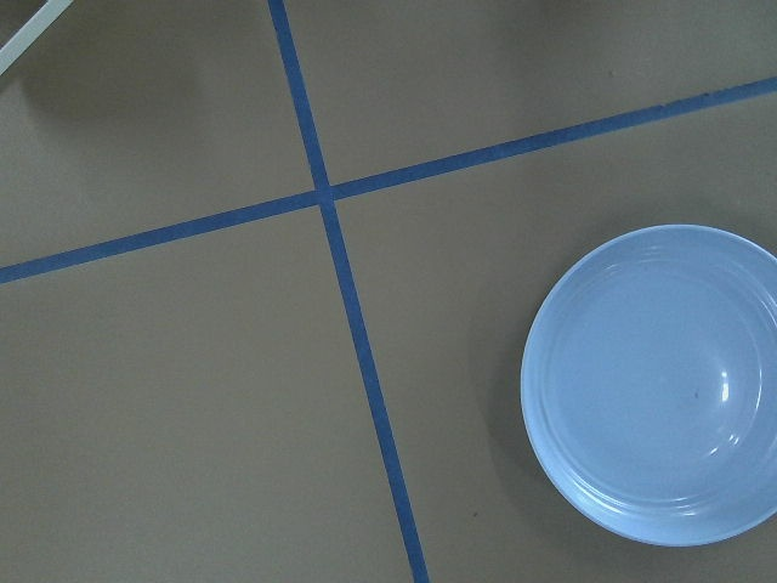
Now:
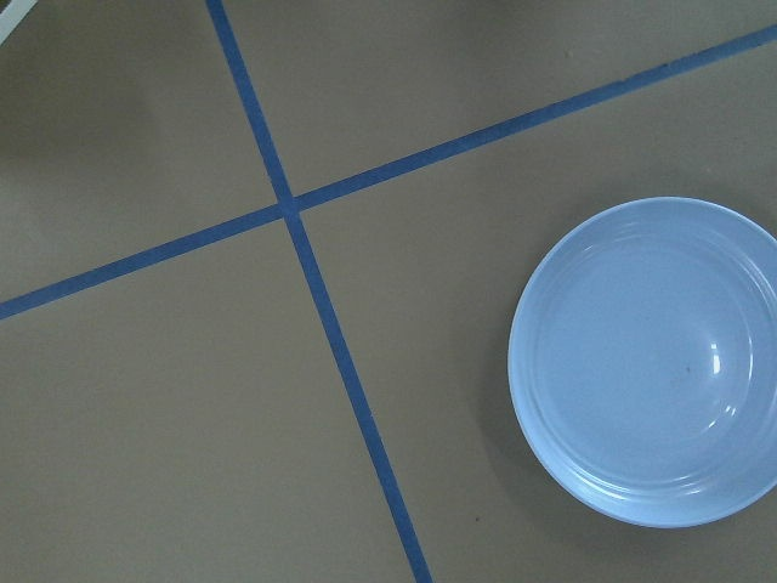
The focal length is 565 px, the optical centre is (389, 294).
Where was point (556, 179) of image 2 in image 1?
[587, 195]
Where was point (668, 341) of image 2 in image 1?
[679, 365]
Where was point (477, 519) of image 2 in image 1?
[474, 516]
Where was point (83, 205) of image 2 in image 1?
[129, 173]
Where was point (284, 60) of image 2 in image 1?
[336, 52]
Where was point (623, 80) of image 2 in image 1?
[664, 105]
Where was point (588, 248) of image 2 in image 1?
[611, 266]
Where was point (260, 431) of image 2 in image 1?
[275, 408]
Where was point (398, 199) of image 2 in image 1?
[432, 199]
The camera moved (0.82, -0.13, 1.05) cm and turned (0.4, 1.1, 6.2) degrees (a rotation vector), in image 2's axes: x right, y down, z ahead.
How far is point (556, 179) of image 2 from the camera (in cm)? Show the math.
Match in image 1: (587, 195)
Lens distortion: small
Without the rotation = (587, 195) rotated by (-0.4, -1.1, -6.2) degrees = (563, 180)
Disparity in x = 563 - 556 = 7 px, too small to triangulate
Estimated depth ~ 36.6 cm
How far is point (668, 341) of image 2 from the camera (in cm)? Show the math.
Match in image 1: (679, 365)
Lens distortion: small
Without the rotation = (679, 365) rotated by (-0.4, -1.1, -6.2) degrees = (672, 337)
Disparity in x = 672 - 668 = 4 px, too small to triangulate
Estimated depth ~ 36.1 cm
